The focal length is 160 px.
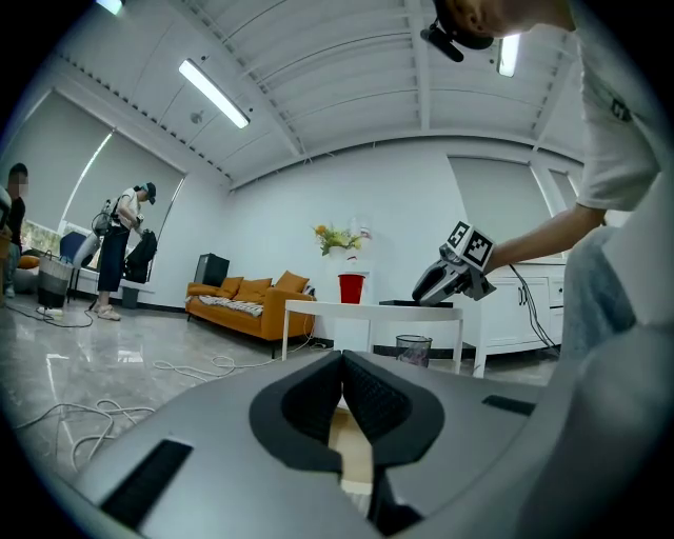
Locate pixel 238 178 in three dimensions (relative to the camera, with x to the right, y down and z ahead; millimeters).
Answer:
(-2262, -2073, 2867)

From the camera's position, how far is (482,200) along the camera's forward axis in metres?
1.465

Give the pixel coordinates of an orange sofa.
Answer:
(249, 299)

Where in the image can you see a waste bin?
(413, 347)

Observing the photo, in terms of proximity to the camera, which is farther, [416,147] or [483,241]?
[416,147]

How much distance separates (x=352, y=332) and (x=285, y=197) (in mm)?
2207

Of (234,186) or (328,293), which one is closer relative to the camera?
(328,293)

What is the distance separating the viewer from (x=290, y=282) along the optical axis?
1.741 meters

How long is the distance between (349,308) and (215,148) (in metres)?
3.723

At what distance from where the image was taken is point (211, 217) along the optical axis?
262.4cm

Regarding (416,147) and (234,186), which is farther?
(234,186)

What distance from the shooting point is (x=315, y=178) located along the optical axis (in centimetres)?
219.9

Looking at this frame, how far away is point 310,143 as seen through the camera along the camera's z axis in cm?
217.3

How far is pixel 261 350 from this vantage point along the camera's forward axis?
4.054 feet

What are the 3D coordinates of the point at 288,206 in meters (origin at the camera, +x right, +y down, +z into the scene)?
(-0.798, -0.984, 2.237)

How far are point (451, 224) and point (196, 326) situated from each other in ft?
10.376

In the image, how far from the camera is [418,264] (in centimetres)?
146.2

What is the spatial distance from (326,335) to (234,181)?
147.49 inches

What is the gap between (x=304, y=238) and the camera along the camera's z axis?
6.515 feet
